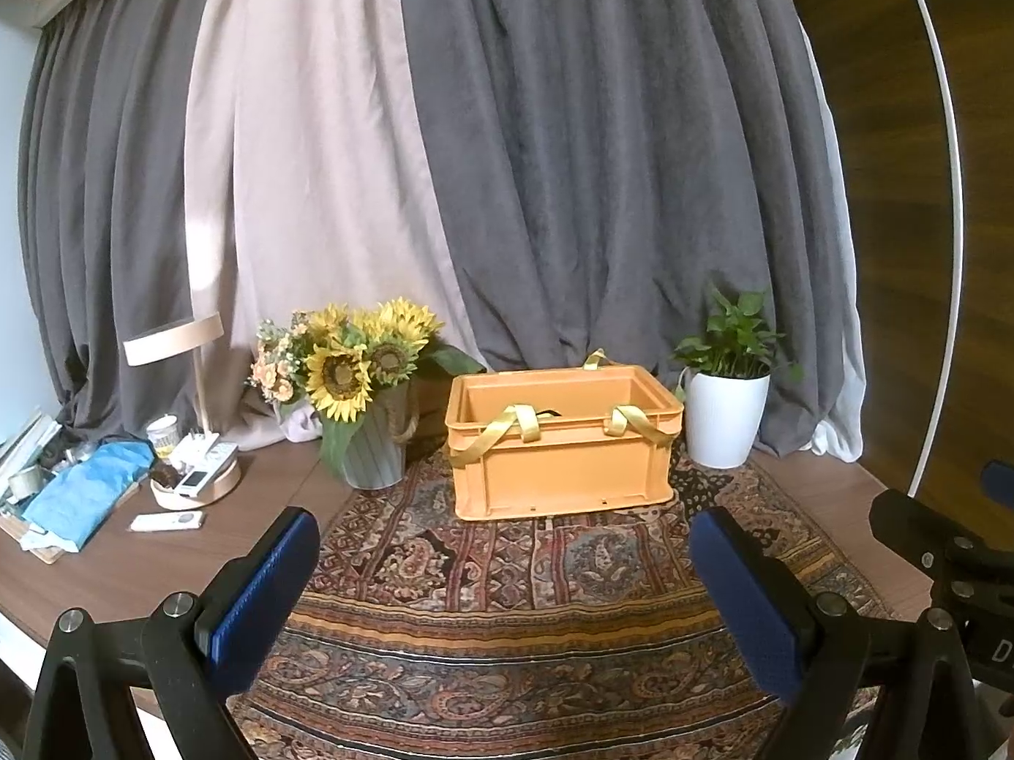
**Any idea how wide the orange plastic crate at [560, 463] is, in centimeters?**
29.2 centimetres

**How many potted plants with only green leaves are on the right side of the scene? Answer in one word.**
One

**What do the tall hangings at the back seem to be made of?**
They seem to be made of soft, heavy fabric.

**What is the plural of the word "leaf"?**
The plural of "leaf" is "leaves".

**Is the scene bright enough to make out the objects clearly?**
Yes, the scene is well lit and the main objects are easy to see.

